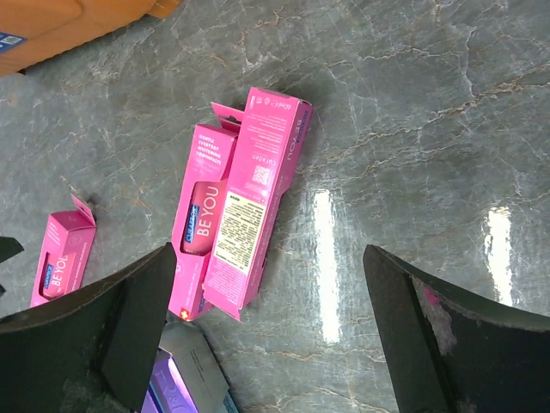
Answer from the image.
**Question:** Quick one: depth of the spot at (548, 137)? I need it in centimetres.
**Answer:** Maybe 18.1 centimetres.

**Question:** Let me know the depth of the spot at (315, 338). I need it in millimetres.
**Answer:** 261 millimetres from the camera.

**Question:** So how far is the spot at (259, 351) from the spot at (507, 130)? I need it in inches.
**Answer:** Straight line: 9.6 inches.

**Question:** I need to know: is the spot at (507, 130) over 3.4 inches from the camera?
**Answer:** Yes

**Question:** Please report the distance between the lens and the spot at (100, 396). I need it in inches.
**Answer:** Looks like 3.4 inches.

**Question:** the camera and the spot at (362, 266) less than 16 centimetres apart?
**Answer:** No

